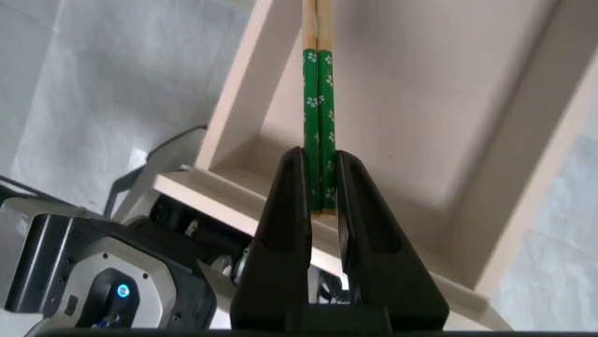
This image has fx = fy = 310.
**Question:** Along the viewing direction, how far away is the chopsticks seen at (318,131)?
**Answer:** 16.3 cm.

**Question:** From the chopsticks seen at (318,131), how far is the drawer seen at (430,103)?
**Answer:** 37.2 cm.

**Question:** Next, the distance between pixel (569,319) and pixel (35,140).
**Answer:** 171.0 cm.

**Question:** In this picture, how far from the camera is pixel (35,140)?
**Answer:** 105.5 cm.

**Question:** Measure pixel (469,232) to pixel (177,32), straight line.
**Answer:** 93.2 cm.

